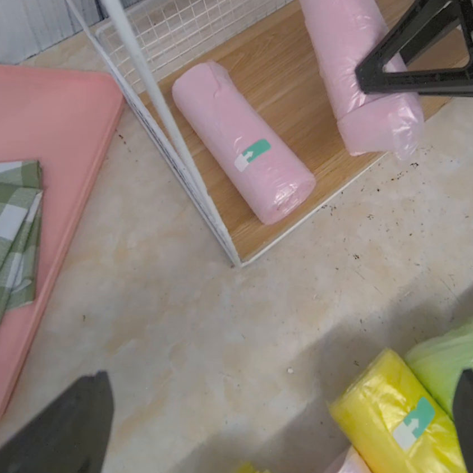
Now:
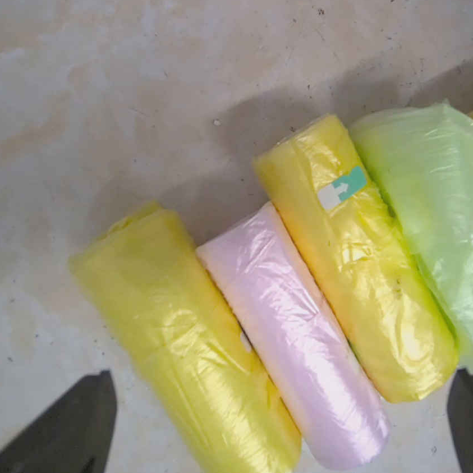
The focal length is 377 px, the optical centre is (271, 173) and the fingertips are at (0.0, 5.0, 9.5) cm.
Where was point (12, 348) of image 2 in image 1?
out of view
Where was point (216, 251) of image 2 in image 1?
out of view
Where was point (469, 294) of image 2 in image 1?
out of view
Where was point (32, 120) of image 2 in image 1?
[142, 400]
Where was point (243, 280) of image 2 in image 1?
out of view
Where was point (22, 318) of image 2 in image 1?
out of view
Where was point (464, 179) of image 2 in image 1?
out of view
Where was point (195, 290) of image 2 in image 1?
out of view
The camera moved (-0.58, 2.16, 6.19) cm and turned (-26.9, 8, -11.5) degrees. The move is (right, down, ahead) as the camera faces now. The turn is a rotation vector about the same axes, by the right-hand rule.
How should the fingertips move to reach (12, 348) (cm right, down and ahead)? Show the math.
Same point in image 1: out of view, so can't triangulate
Depth ≈ 20.6 cm
Right of the camera ≈ -14.2 cm
Down from the camera ≈ 8.9 cm
Offset = (right, down, depth) - fingertips = (-14.2, 8.9, 20.6) - (0.0, 5.0, 9.5) = (-14.2, 3.9, 11.1) cm
If I closed now, would that point be between the fingertips? no
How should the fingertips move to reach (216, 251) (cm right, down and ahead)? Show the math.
Same point in image 1: out of view, so can't triangulate
Depth ≈ 18.0 cm
Right of the camera ≈ -2.6 cm
Down from the camera ≈ 3.5 cm
Offset = (right, down, depth) - fingertips = (-2.6, 3.5, 18.0) - (0.0, 5.0, 9.5) = (-2.6, -1.5, 8.5) cm
If I closed now, would that point be between the fingertips? no
